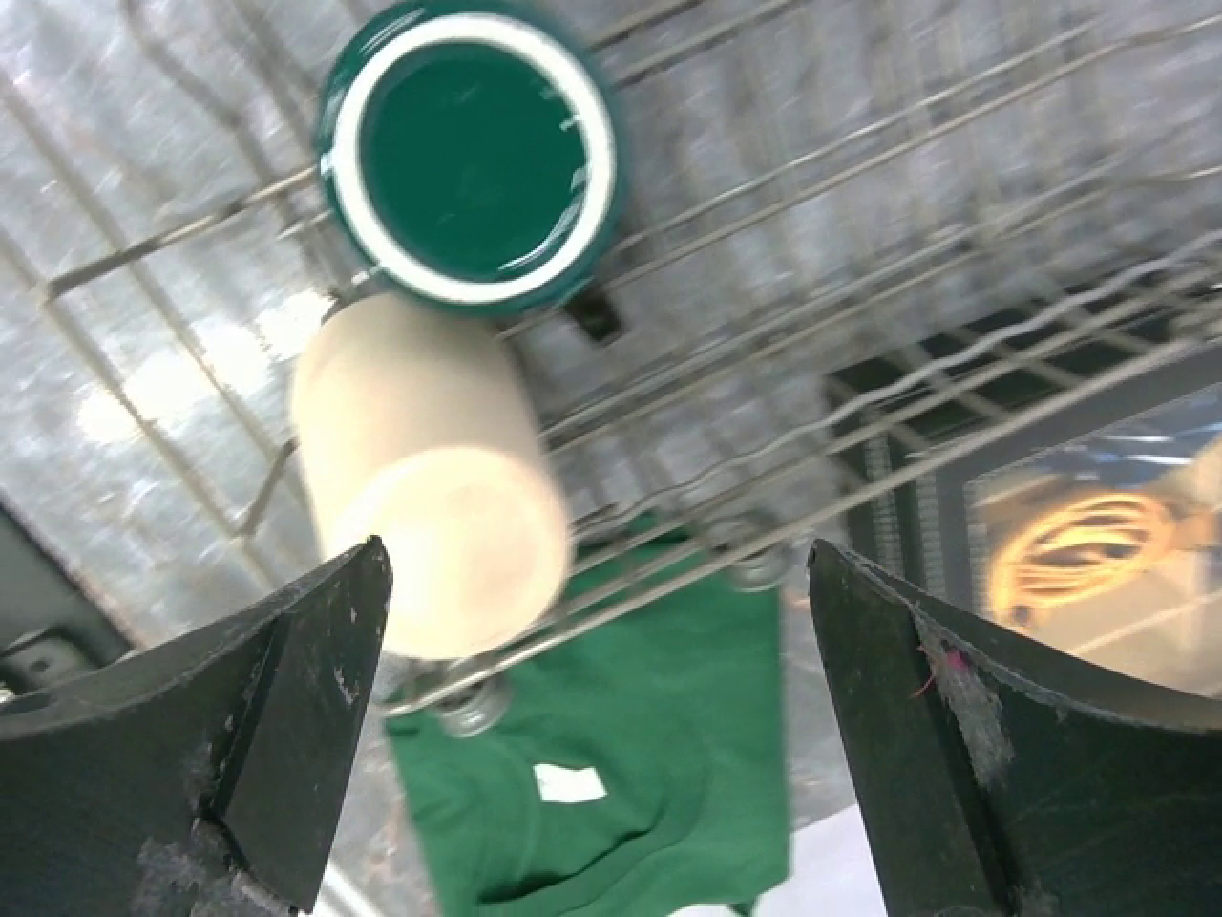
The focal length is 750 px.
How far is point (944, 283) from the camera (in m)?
0.340
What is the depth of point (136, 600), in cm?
32.4
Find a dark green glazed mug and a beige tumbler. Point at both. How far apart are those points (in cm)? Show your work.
Dark green glazed mug: pixel (472, 148), depth ≈ 19.1 cm
Beige tumbler: pixel (413, 419), depth ≈ 19.1 cm
Offset in the image plane ≈ 7.1 cm
Depth offset = 19.1 - 19.1 = 0.0 cm
Straight-line distance = √(offset in the image plane² + depth offset²) = √(7.1² + 0.0²) = 7.1 cm
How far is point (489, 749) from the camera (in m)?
0.377
